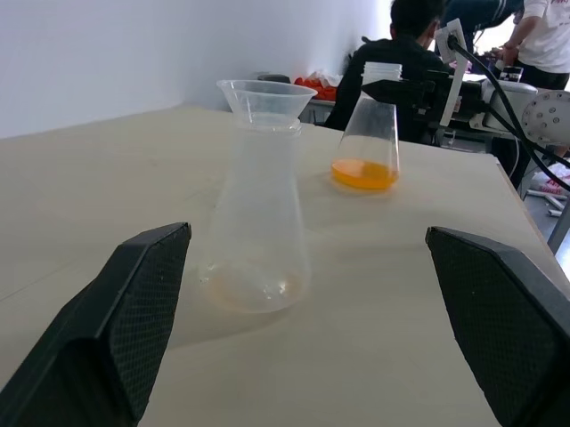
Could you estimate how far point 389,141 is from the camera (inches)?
around 16.1 inches
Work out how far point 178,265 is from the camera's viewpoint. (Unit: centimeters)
around 9.2 centimeters
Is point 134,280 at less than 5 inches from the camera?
yes
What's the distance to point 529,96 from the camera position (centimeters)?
around 34.7 centimeters
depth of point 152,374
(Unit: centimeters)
around 7.3 centimeters
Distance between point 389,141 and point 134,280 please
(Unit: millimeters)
around 388 millimeters
